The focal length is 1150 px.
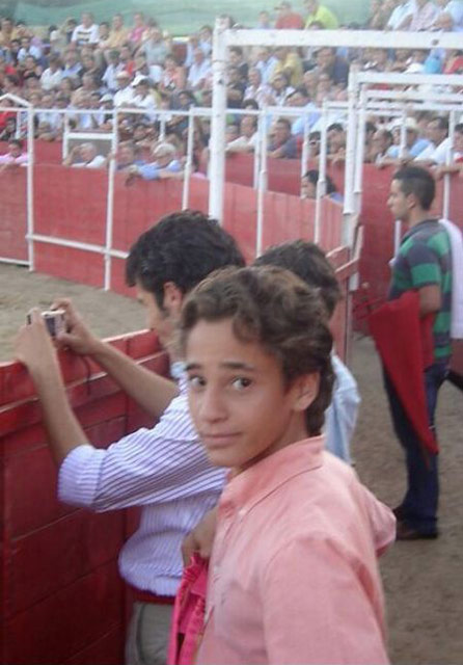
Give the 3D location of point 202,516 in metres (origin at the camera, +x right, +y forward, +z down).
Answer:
(-0.05, 1.96, 0.31)

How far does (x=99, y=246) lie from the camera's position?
11.6m

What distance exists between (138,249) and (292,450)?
0.82 metres

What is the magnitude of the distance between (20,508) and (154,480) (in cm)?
36

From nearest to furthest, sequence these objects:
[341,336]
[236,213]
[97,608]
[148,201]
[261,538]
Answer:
[261,538], [97,608], [341,336], [236,213], [148,201]

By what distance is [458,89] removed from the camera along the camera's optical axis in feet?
35.9

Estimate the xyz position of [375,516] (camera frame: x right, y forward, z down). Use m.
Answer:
(0.18, 1.46, 0.23)

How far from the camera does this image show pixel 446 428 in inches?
247

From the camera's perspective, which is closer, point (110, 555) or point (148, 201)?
point (110, 555)

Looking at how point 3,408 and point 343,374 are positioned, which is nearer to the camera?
point 3,408

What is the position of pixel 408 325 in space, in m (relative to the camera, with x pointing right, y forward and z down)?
(0.66, 4.29, -0.03)

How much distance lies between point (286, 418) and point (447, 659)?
2237 mm

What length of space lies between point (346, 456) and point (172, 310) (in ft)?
2.31

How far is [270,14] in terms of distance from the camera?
16.9 m

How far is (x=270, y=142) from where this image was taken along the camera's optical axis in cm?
1167

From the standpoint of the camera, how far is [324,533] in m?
1.19

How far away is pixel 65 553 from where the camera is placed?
2250mm

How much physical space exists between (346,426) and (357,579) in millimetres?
1336

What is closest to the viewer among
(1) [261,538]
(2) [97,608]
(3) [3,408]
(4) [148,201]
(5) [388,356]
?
(1) [261,538]

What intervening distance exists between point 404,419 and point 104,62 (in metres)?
14.5

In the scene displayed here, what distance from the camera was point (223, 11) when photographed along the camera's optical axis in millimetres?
18766

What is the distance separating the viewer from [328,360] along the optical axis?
141 centimetres

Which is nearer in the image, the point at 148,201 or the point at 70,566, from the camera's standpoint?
the point at 70,566
